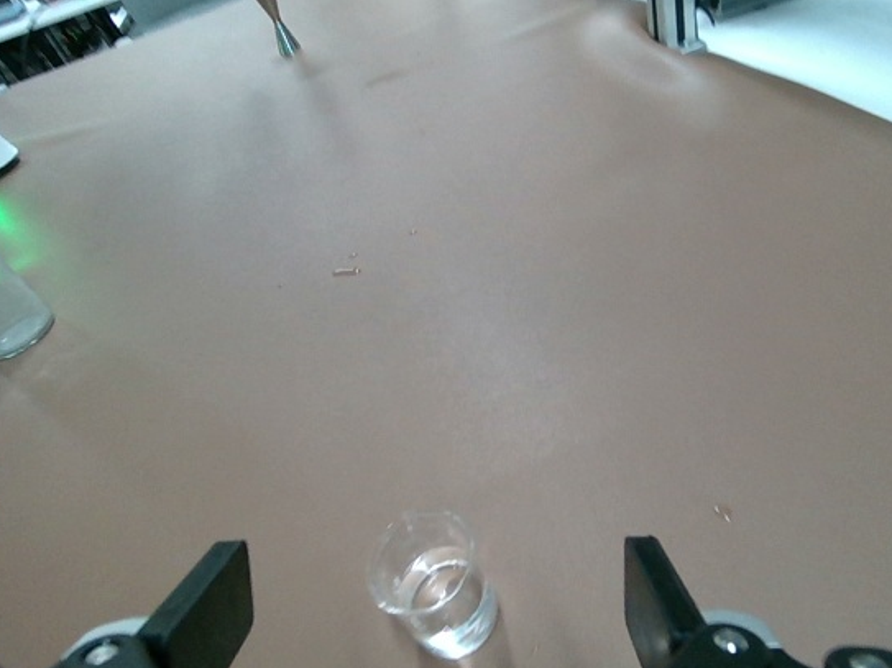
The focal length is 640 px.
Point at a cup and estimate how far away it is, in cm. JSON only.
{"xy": [431, 581], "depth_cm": 33.3}
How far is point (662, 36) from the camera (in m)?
0.71
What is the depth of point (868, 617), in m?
0.27
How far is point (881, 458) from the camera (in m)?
0.32
